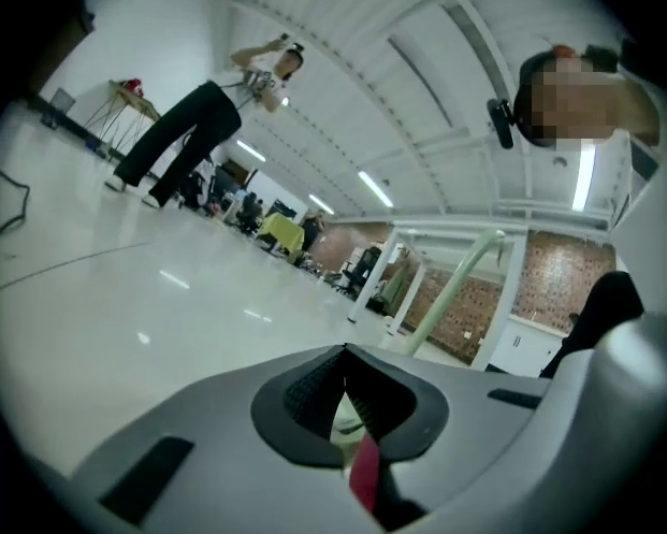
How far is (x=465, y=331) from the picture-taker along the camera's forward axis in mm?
1960

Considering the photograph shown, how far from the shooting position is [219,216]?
4172 millimetres

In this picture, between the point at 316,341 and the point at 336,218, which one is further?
the point at 336,218

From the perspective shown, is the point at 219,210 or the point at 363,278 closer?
the point at 363,278

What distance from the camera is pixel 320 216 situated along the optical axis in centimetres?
394.2

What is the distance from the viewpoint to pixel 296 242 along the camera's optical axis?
2.993 metres

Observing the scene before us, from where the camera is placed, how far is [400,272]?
2934 mm

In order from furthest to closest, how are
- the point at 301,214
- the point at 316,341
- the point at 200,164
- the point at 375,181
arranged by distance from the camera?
the point at 301,214, the point at 375,181, the point at 200,164, the point at 316,341

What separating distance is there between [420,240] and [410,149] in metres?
2.412

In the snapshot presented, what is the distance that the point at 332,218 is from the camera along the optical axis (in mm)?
6687

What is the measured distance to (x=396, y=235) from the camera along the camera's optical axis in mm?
1062

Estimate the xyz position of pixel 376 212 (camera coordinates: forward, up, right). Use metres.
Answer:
(5.208, 1.857, 1.445)

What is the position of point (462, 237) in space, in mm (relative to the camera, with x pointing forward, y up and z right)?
(689, 148, 658)

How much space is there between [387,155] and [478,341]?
12.113ft

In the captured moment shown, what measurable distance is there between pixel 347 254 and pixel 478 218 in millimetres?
3737

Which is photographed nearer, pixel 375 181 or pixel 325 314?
pixel 325 314

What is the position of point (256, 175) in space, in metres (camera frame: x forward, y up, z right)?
(5.404, 3.472, -2.973)

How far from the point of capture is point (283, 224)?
283.4 cm

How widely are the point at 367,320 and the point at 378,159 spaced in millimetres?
3327

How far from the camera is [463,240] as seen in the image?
69.7 centimetres

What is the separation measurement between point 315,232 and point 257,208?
6.020 ft

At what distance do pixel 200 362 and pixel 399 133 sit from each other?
127.69 inches

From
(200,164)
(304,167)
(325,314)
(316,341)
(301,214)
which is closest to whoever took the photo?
(316,341)
